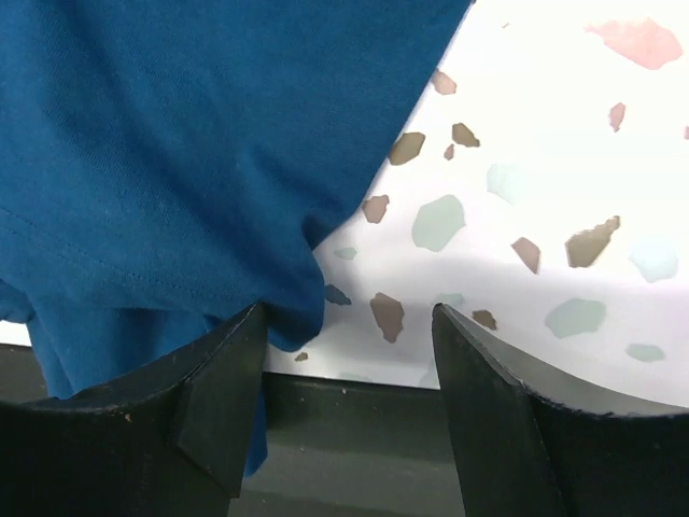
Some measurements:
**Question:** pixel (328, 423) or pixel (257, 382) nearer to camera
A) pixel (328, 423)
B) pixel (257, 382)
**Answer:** B

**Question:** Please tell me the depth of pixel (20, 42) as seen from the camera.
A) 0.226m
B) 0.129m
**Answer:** B

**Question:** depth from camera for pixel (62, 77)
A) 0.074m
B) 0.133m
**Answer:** B

